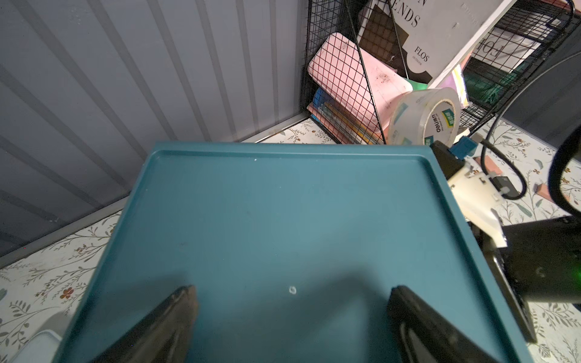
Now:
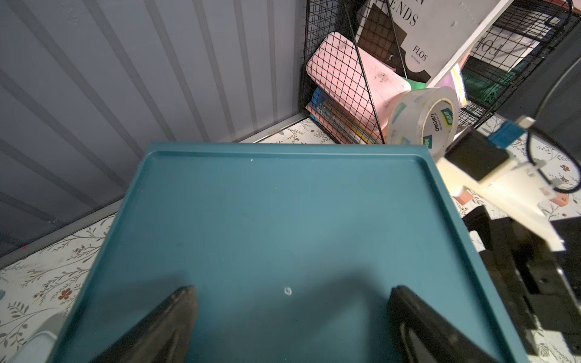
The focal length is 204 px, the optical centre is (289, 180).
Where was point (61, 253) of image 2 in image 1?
[63, 252]
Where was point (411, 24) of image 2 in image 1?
[413, 25]
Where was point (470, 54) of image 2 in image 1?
[472, 56]
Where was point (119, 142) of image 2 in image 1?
[120, 141]
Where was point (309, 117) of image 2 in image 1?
[310, 117]
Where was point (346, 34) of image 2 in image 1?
[348, 35]
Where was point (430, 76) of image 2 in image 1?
[432, 77]
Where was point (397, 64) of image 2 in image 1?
[398, 65]
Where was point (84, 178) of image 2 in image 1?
[86, 177]
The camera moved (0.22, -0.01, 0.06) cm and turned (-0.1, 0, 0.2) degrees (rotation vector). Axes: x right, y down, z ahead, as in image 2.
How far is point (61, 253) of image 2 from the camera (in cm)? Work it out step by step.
Match in image 1: (63, 252)
Lens distortion: small
With the camera's turn undone = (63, 252) rotated by (0.1, 0, -0.2) degrees = (63, 252)
Shift in x = 63 - 61 = 2 px, too small to triangulate
Depth by eye ≈ 32.2 cm
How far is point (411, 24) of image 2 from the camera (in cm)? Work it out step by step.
Match in image 1: (413, 25)
Lens distortion: small, but non-square pixels can throw off triangulation
Depth by eye ≈ 31.4 cm
